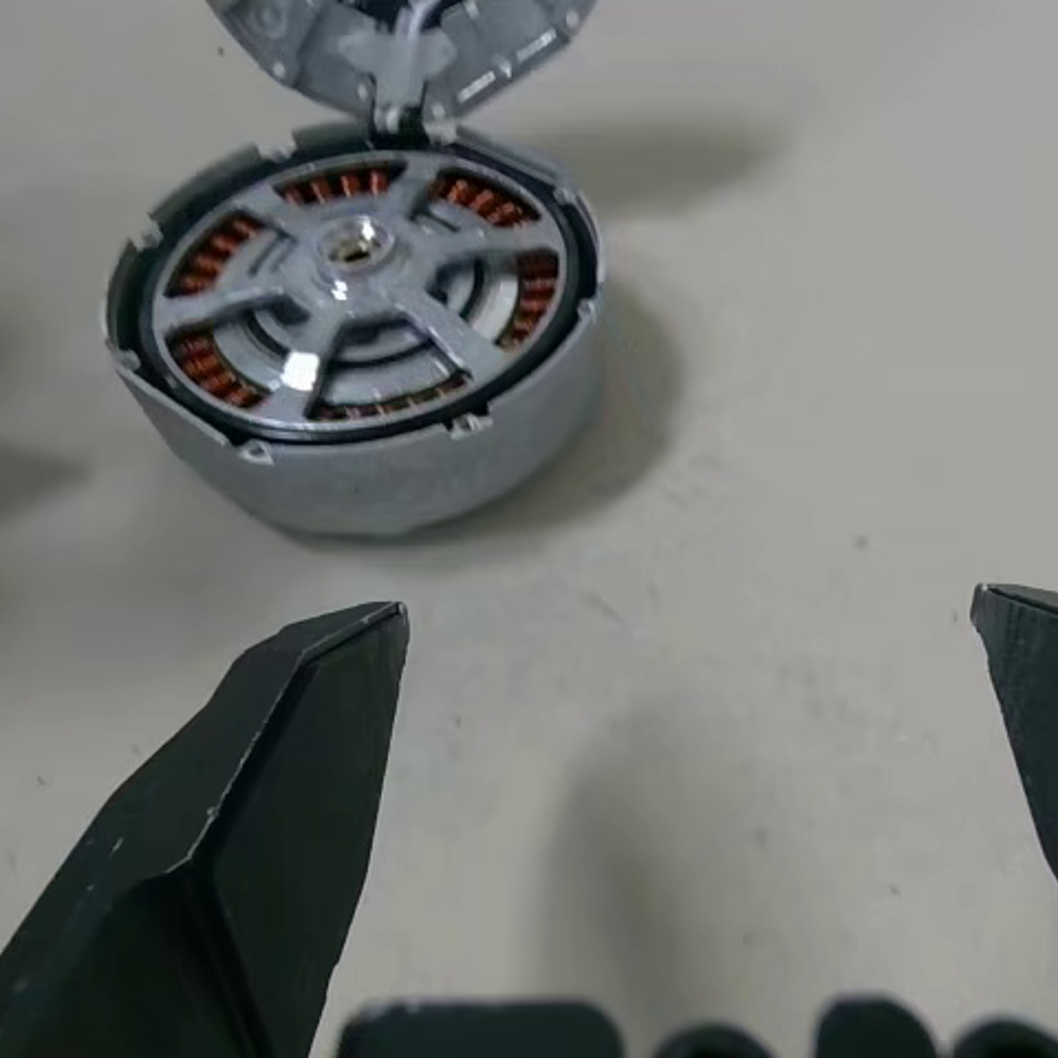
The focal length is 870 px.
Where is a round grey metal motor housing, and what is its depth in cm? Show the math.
Pixel: (353, 314)
Opposite edges: (106, 321), (590, 339)
Size in pixels = sqrt((590 - 106)^2 + (339 - 321)^2) = 484 px
Physical size: about 8.8 cm
Distance from the camera = focal length * physical size / size in pixels = 870 * 8.8 / 484 = 15.8 cm
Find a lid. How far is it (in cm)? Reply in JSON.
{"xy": [397, 65], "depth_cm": 18.1}
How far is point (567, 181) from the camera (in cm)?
17.7
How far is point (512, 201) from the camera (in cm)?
17.9
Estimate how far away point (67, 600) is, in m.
0.155
